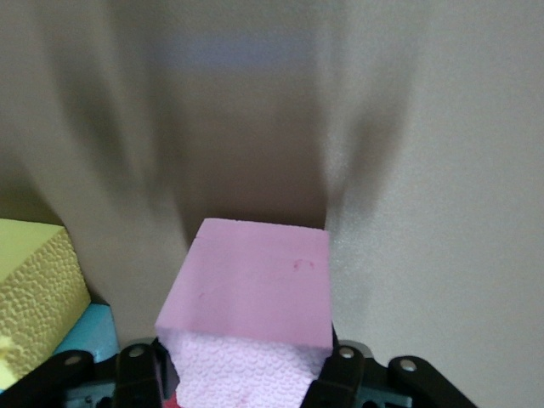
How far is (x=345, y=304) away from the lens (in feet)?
0.62

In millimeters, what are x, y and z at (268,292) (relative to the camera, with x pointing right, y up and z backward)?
(-2, -32, -125)

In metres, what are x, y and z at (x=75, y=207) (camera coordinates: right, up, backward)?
(-0.104, 0.000, -0.170)

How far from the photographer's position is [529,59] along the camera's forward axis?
0.12m

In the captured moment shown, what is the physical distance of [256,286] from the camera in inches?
5.01

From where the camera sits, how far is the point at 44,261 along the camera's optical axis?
0.539 ft

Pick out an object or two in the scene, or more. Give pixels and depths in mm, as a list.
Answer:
- pink block [255,280]: 130 mm

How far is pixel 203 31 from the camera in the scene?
0.12m

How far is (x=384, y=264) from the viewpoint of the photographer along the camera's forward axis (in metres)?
0.17

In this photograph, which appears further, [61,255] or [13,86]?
[61,255]

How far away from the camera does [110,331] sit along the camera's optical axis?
213mm

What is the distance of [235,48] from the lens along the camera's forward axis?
12.5 cm

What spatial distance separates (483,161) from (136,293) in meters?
0.20

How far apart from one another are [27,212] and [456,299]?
23.7cm

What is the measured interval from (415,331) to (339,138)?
0.424ft

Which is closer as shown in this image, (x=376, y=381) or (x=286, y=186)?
(x=376, y=381)

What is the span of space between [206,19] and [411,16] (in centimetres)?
7.3

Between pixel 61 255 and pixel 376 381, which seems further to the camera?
pixel 61 255
